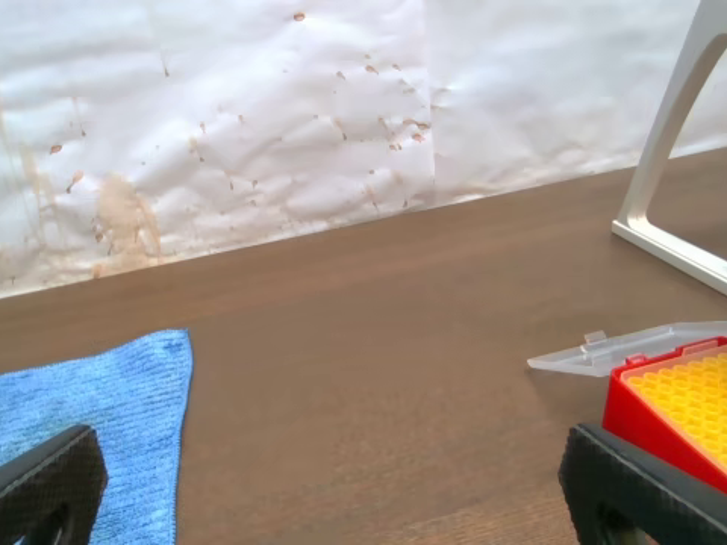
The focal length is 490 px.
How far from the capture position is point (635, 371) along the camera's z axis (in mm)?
275

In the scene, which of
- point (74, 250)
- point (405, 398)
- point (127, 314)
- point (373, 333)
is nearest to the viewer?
point (405, 398)

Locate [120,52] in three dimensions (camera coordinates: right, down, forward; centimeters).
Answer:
(-25.4, -23.1, 49.1)

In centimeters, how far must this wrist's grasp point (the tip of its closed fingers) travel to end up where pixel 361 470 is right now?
22.3

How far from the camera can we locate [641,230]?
512mm

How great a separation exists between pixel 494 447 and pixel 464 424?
0.025 metres

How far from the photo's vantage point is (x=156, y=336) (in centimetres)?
42.9

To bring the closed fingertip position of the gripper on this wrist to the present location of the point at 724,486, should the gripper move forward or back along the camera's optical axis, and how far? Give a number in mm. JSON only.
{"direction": "forward", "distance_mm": 123}

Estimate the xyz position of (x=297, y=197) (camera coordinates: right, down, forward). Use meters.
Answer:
(-0.082, -0.093, 0.604)

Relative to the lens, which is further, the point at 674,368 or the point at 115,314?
the point at 115,314

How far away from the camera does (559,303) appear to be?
44.0 centimetres

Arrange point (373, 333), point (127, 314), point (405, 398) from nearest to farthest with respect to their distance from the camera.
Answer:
point (405, 398) → point (373, 333) → point (127, 314)

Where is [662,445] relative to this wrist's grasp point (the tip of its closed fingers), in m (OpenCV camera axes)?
(0.152, 0.047, 0.152)

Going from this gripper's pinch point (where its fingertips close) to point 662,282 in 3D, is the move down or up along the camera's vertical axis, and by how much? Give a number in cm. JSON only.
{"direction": "up", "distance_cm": 2.7}

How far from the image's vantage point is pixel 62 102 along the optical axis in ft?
1.613

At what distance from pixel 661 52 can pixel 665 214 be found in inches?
9.48

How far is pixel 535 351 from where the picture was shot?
386 mm

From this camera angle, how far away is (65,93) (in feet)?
1.606

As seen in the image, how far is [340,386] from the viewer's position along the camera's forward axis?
369 mm

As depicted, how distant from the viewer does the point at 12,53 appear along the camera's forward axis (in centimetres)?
46.3

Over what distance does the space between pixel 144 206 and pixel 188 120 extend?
0.372 feet

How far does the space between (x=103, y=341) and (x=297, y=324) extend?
188 millimetres

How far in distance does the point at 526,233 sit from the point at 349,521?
390mm

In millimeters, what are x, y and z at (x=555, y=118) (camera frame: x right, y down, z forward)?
(246, -199, 659)

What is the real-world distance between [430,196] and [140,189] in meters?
0.361

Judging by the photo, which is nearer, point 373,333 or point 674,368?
point 674,368
